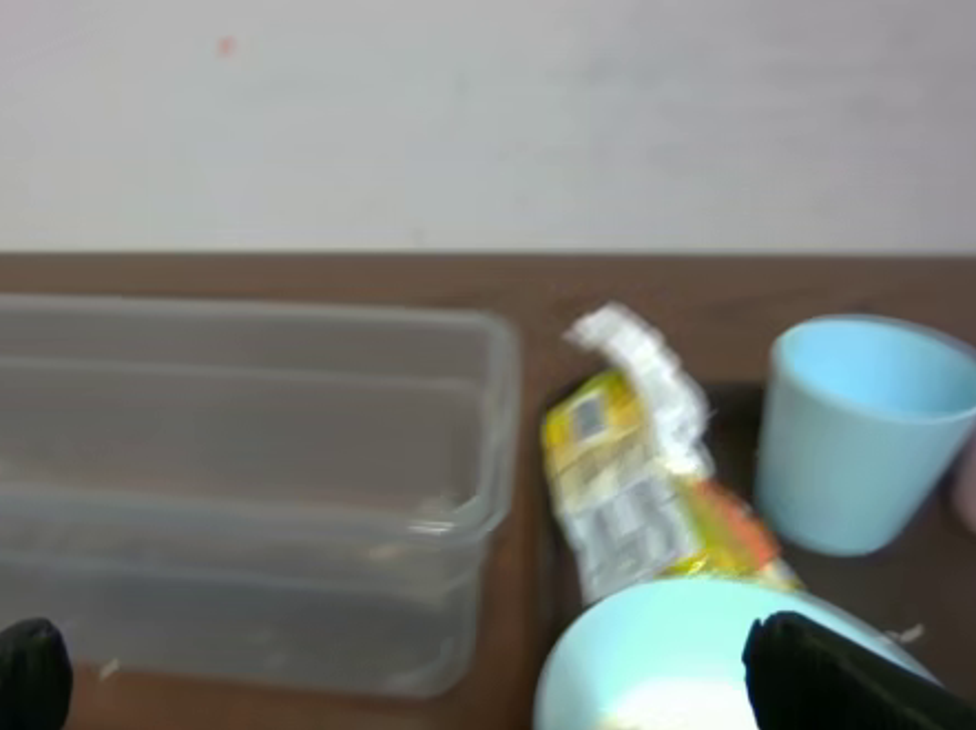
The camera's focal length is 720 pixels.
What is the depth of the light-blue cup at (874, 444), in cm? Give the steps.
Actual span ≈ 10.2 cm
Edge pixels: (858, 554), (893, 320)
Span in pixels = √((893 − 858)² + (554 − 320)²) = 237 px
Distance from the camera = focal length × actual span ÷ span in pixels = 720 × 10.2 ÷ 237 = 31.0 cm
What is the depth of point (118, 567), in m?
0.243
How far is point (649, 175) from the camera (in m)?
0.564
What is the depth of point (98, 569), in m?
0.246
